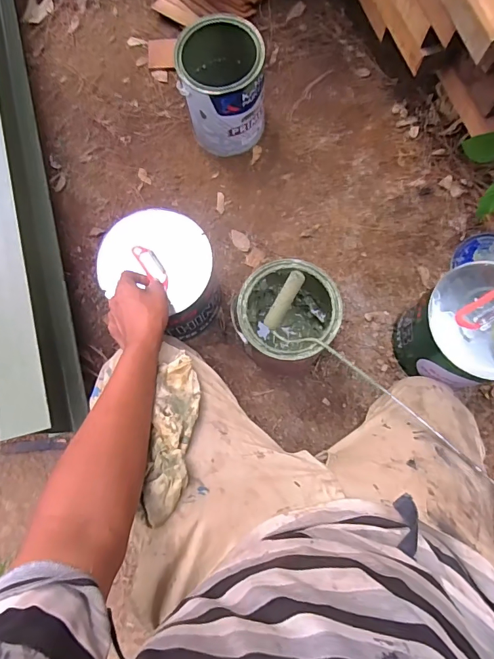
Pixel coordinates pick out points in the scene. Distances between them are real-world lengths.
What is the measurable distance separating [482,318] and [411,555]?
0.373 meters

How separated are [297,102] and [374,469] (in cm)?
82.6

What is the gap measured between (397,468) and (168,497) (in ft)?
0.990

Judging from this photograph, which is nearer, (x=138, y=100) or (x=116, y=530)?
(x=116, y=530)

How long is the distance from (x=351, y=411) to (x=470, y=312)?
28.6 centimetres

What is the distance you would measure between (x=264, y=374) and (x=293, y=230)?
31.7 cm

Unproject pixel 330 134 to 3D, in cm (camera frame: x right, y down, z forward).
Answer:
(18.9, -43.8, 91.7)

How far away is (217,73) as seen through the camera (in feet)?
2.845

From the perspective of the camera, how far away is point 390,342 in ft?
2.649

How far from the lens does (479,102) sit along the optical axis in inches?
30.33

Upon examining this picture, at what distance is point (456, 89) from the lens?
0.813m

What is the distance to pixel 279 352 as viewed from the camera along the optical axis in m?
0.638

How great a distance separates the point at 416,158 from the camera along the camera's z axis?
88.0cm

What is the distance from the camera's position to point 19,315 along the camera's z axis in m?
0.605

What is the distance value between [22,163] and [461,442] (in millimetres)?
953

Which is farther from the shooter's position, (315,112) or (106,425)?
(315,112)

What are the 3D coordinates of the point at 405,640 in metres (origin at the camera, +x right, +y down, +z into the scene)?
(0.104, 0.205, 0.267)

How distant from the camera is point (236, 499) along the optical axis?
0.469 m

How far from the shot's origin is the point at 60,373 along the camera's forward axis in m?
0.715

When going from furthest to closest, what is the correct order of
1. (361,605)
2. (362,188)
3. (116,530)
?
(362,188) → (116,530) → (361,605)

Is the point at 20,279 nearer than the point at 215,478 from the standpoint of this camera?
No

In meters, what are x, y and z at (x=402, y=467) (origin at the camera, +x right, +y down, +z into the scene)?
(0.207, 0.184, 0.541)

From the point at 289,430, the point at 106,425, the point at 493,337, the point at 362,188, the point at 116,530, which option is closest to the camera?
the point at 116,530
